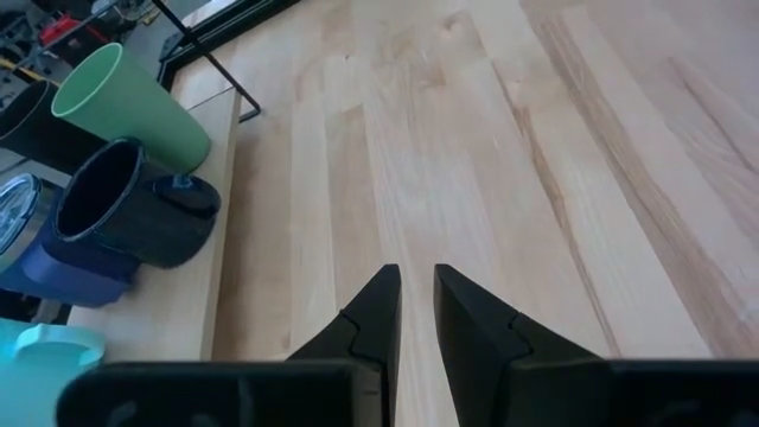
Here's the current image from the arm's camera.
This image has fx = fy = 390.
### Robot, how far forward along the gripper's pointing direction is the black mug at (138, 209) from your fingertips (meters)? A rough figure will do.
The black mug at (138, 209): 0.19 m.

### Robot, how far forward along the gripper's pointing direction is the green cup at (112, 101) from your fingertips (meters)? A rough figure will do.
The green cup at (112, 101): 0.25 m.

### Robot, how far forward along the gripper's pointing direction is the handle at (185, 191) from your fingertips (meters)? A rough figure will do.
The handle at (185, 191): 0.21 m.

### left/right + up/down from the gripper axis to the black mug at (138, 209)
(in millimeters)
The alignment correction needed for the black mug at (138, 209) in the gripper frame is 206 mm to the left and 42 mm down.

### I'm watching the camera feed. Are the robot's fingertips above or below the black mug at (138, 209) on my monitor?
The robot's fingertips appear below the black mug at (138, 209) in the frame.

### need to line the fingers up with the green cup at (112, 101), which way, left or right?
The answer is left.

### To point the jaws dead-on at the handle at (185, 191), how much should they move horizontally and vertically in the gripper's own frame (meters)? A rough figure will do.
The in-plane displacement from the gripper axis to the handle at (185, 191) amounts to 0.17 m to the left and 0.03 m down.

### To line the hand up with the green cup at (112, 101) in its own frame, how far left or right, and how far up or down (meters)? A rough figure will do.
Move the gripper 0.25 m to the left and 0.04 m up.

